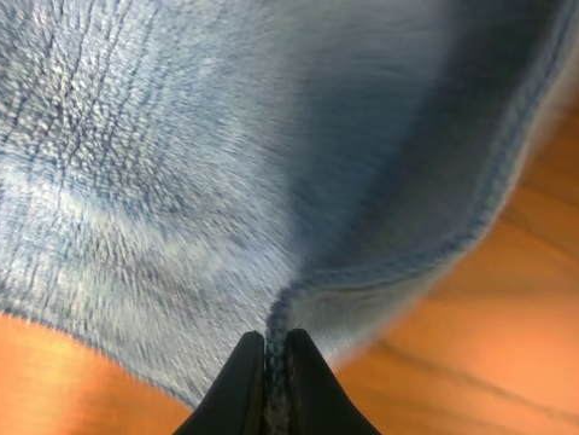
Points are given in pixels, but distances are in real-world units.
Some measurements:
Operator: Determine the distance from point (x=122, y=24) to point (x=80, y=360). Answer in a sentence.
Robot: In the real scene, point (x=122, y=24) and point (x=80, y=360) are separated by 4.7 in, point to point.
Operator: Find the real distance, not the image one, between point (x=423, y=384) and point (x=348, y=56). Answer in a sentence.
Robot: The vector from point (x=423, y=384) to point (x=348, y=56) has a length of 5.1 in.
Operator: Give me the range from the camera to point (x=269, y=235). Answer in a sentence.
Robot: Seen from the camera, point (x=269, y=235) lies at a depth of 5.1 in.
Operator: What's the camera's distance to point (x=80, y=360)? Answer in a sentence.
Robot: Measured from the camera, point (x=80, y=360) is 5.7 in away.
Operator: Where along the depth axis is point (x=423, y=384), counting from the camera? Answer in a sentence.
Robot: From where the picture was taken, point (x=423, y=384) is about 6.4 in away.
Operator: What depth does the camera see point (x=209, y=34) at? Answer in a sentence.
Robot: The camera is separated from point (x=209, y=34) by 4.1 in.
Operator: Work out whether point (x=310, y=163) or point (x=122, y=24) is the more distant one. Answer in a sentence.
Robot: As for point (x=310, y=163) and point (x=122, y=24), the farther away is point (x=310, y=163).
